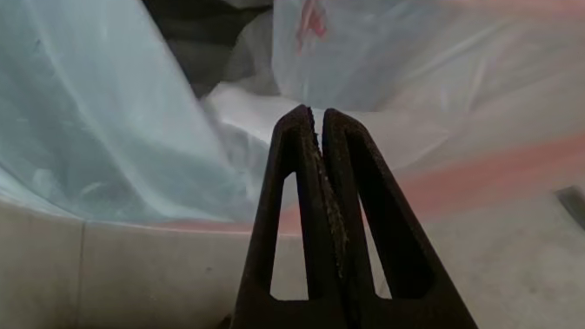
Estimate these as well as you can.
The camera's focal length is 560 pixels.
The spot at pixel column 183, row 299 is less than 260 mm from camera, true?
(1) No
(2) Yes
1
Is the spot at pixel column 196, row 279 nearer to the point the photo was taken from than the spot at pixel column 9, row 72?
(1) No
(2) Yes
1
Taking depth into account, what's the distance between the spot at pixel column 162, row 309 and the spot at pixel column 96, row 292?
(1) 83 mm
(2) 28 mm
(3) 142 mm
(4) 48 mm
1
